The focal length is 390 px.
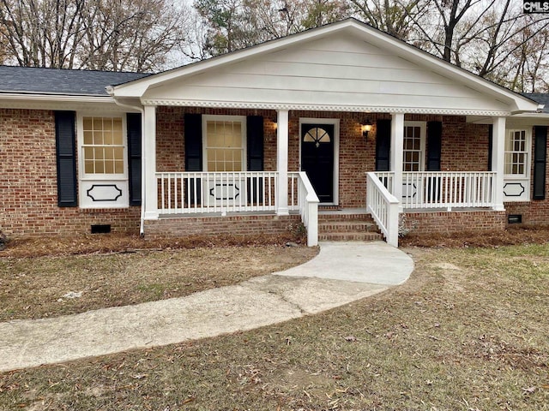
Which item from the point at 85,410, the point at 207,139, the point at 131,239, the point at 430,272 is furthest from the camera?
the point at 207,139

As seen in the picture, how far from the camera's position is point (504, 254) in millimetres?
7035

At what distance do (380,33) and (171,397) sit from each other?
786 centimetres

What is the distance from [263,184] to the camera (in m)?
8.02

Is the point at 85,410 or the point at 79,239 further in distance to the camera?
the point at 79,239

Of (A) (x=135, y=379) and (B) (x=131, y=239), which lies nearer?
(A) (x=135, y=379)

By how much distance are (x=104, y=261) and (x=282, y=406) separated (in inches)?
190

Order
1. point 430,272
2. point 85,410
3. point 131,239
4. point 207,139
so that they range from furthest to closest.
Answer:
point 207,139 → point 131,239 → point 430,272 → point 85,410

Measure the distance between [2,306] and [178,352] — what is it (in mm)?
2485

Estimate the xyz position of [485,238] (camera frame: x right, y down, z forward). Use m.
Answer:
(4.39, 0.69, 8.20)

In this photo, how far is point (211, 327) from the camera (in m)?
3.64

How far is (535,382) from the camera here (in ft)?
9.01

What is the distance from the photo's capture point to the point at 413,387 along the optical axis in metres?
2.67

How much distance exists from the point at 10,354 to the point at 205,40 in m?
21.3

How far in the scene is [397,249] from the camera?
7.16 meters

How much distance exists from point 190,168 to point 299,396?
713 cm

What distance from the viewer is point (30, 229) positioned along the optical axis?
843 centimetres

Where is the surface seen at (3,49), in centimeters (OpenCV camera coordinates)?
(-1252, -722, 1811)

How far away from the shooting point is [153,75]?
23.9 ft

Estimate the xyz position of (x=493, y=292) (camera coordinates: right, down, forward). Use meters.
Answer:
(2.66, 1.06, 4.77)

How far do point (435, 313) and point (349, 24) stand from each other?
627cm

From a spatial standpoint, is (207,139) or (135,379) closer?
(135,379)

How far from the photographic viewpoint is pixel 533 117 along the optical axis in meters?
10.2
